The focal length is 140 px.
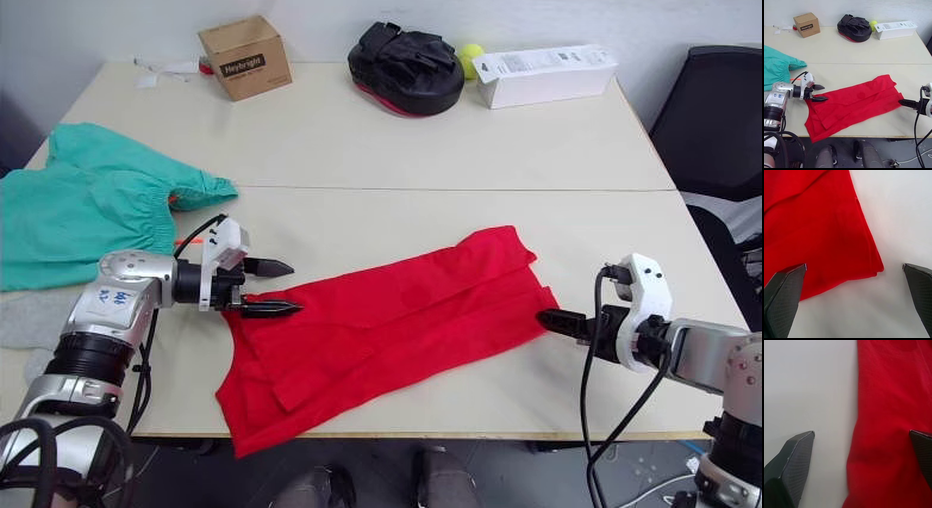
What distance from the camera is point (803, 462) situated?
0.241 ft

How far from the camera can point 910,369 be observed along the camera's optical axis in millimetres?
128

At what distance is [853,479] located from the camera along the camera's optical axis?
82mm

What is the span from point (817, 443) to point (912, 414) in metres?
0.076

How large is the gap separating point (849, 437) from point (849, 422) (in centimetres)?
1.3

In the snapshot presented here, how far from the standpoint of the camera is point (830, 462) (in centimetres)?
9.3

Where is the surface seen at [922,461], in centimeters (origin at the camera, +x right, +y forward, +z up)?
(4.4, 8.1, -2.2)

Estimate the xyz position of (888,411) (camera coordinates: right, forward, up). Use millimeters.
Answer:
(30, 104, 9)

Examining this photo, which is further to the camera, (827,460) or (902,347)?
(902,347)

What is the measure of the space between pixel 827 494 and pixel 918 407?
93 mm

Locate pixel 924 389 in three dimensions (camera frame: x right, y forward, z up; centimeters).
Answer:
(6.6, 11.7, 3.0)

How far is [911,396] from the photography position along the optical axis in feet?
0.373

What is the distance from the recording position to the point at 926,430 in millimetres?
105

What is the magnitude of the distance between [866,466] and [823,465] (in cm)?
2.8

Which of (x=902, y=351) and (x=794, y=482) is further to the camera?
(x=902, y=351)

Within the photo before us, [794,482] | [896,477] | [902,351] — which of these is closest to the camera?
[794,482]

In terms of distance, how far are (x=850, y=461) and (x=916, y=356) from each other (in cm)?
12.2

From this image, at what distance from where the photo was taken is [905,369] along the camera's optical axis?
0.418 feet

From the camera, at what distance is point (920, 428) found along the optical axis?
0.104m

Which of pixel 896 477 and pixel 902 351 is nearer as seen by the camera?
pixel 896 477

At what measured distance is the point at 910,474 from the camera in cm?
8.7

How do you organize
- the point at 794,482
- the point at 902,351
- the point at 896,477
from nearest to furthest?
the point at 794,482
the point at 896,477
the point at 902,351

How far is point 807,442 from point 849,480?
0.034m
